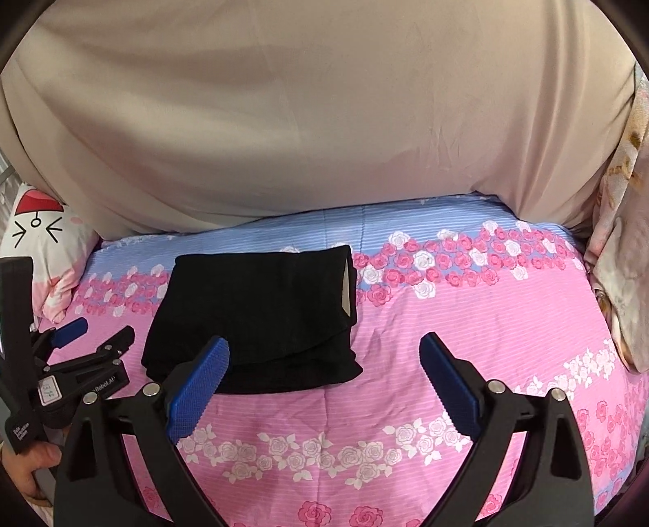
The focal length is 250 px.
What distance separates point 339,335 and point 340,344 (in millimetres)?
11

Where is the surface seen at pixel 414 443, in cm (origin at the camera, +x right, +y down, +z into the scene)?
(9.9, 19.6, 21.0)

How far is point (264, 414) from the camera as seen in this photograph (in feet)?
0.833

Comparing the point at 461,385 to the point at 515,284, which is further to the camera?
the point at 515,284

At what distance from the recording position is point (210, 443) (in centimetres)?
22.6

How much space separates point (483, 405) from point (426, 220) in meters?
0.415

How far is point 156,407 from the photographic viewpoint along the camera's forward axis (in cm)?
5.9

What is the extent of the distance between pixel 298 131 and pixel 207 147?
0.118 m

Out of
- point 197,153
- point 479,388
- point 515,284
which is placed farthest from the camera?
point 515,284

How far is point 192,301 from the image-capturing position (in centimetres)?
32.6

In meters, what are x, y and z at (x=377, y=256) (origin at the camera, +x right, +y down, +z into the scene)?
(0.084, -0.011, 0.399)

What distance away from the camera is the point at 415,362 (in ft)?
0.911

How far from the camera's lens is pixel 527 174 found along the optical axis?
0.313 metres

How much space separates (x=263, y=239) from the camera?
45.9 centimetres

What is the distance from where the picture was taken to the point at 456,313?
31.4 centimetres

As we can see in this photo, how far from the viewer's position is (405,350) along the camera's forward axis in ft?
0.955

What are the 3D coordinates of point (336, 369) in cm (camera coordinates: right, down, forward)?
(1.4, 11.7, 26.3)

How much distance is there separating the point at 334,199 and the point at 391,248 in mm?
123

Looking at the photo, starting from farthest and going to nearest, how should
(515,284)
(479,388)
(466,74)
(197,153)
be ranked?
1. (515,284)
2. (197,153)
3. (466,74)
4. (479,388)

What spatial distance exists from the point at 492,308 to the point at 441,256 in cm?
12.1

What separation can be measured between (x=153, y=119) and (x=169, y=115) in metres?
0.026

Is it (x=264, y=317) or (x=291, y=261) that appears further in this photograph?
(x=291, y=261)

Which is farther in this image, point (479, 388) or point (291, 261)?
point (291, 261)
